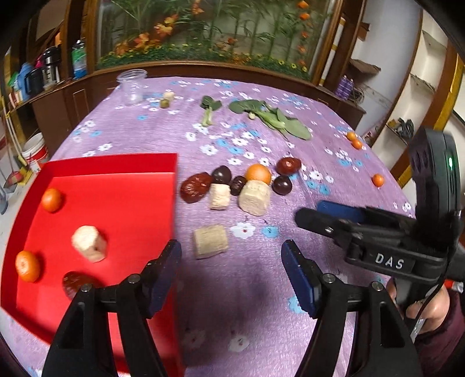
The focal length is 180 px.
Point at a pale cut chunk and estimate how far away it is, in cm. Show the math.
Pixel: (209, 241)
Edge pixels: (193, 244), (227, 237)
Span in pixels = sqrt((227 - 193)^2 + (244 - 237)^2) = 35 px
True span ≈ 3.1 cm
Depth = focal length * true span / span in pixels = 180 * 3.1 / 35 = 15.9 cm
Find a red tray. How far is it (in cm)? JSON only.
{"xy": [116, 165], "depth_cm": 20.3}
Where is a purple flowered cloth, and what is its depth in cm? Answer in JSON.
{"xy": [232, 290], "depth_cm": 15.2}
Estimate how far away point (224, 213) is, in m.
0.208
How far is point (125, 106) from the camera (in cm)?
35.5
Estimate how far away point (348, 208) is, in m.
0.161
